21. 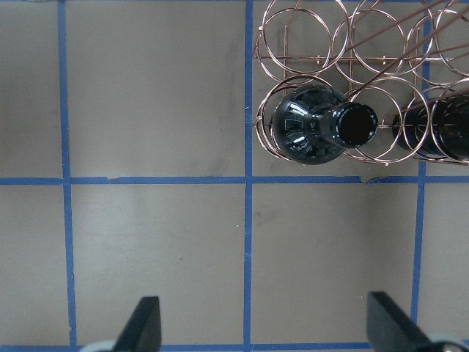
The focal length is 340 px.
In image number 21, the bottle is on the right.
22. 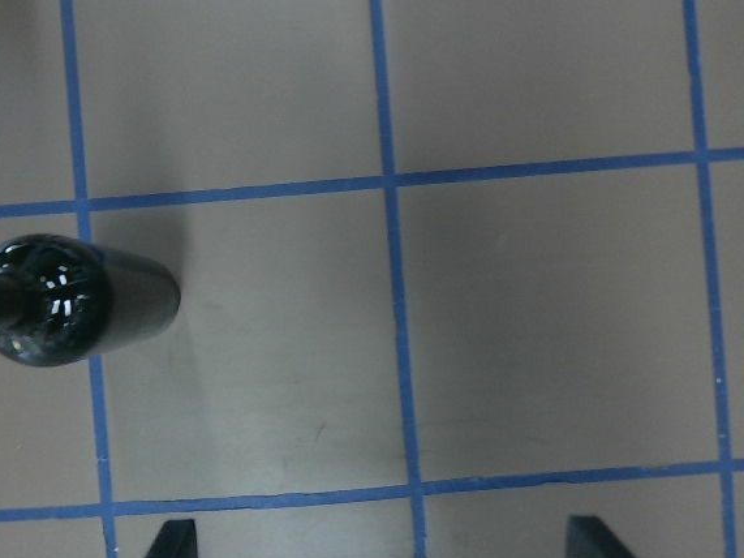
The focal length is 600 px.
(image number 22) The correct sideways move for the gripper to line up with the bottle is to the left.
